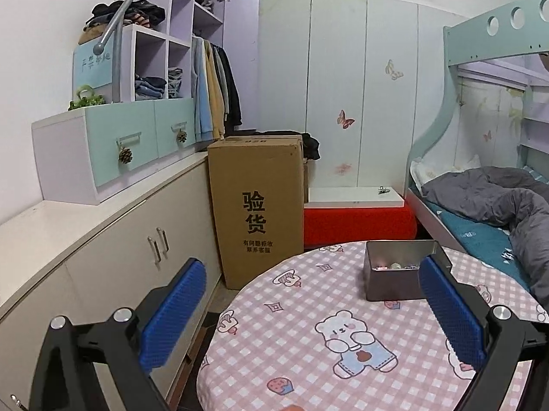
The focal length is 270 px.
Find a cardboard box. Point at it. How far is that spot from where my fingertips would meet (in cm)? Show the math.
Where the fingertips would meet: at (312, 253), depth ~ 13.1 cm
Cardboard box: at (257, 175), depth ~ 120.4 cm
Forward = object depth - fingertip depth = 120.4 - 13.1 = 107.3 cm
Right of the fingertips ~ -25.6 cm
Down from the fingertips ~ -7.1 cm
Straight-line distance = sqrt(forward**2 + right**2 + down**2) = sqrt(107.3**2 + (-25.6)**2 + (-7.1)**2) = 110.5 cm
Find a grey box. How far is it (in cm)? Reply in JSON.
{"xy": [383, 284], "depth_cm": 39.7}
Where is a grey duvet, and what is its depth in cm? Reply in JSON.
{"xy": [539, 231], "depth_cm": 76.4}
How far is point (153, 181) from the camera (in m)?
0.833
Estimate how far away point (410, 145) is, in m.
1.888
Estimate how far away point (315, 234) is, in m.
1.685
